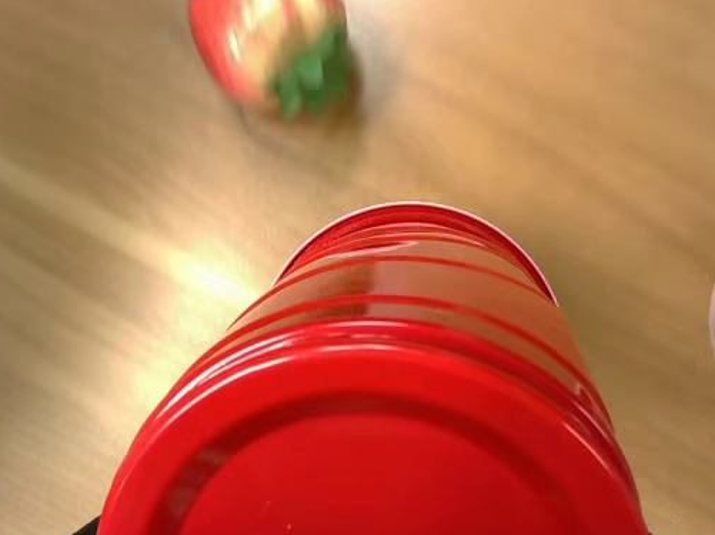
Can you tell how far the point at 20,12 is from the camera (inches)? 10.8 in, roughly.
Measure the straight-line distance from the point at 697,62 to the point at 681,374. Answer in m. It's about 0.133 m.
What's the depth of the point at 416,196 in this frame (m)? 0.246 m, roughly.
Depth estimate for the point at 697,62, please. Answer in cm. It's about 23.6 cm away.
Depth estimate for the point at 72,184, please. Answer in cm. That's 26.4 cm.
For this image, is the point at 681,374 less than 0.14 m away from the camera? No.
